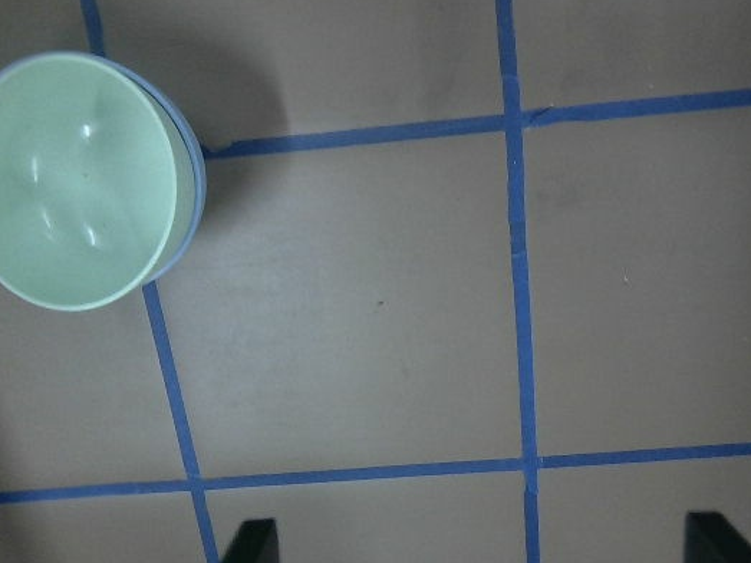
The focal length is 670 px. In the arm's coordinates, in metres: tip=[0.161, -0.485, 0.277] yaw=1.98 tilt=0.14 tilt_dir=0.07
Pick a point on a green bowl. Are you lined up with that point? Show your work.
Green bowl: at (73, 183)
Where the gripper would land: (466, 276)
Gap right in the image ≈ -0.241 m
Gap up in the image ≈ 0.066 m
Image right, in the arm's axes = (cos(yaw), sin(yaw)) = (cos(1.98), sin(1.98)) = (-0.398, 0.917)
Image up, in the arm's axes = (-sin(yaw), cos(yaw)) = (-0.917, -0.398)
Move = gap right · image right + gap up · image up = -0.241 · (-0.398, 0.917) + 0.066 · (-0.917, -0.398) = (0.035, -0.247) m
Target = tip + move = (0.161, -0.485) + (0.035, -0.247) = (0.196, -0.732) m
Distance to move = √(0.035² + (-0.247)²) = 0.249 m
Lined up (within 0.02 m)? 0.249 ≥ 0.02, so no
